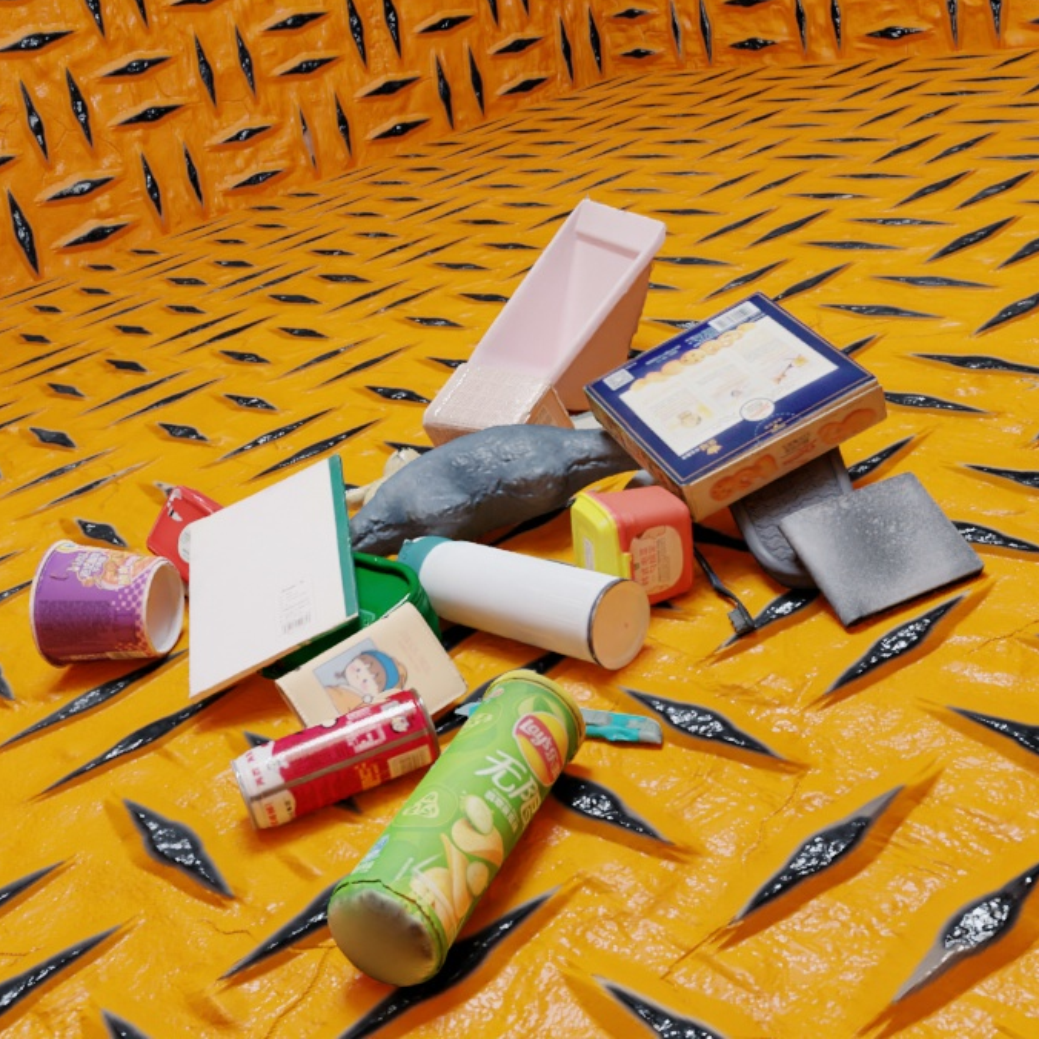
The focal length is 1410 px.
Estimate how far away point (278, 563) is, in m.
1.13
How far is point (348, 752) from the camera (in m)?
0.92
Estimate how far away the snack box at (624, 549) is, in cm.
109.1
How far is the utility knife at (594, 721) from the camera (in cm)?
96.4
